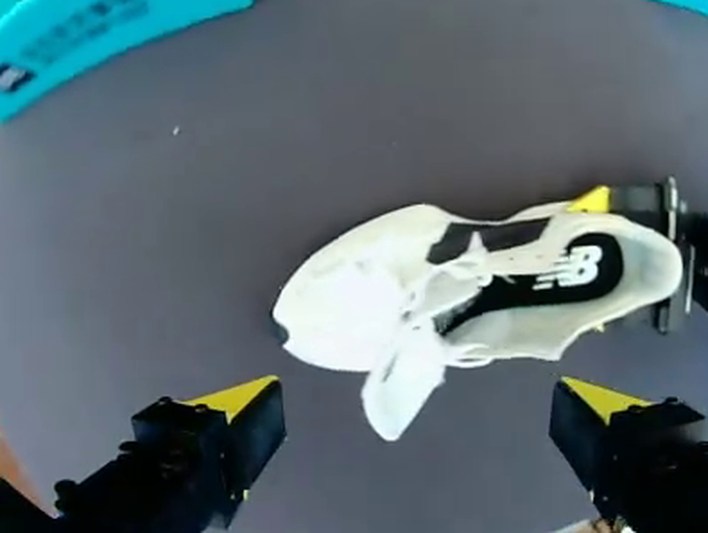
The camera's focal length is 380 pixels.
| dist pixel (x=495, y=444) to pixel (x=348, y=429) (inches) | 5.8 |
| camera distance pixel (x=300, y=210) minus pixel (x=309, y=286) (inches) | 1.6 |
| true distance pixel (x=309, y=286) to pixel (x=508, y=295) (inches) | 5.8 |
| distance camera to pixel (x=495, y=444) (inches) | 13.1 |
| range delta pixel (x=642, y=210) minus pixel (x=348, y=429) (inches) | -4.0 |
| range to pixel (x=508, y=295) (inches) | 10.7 |
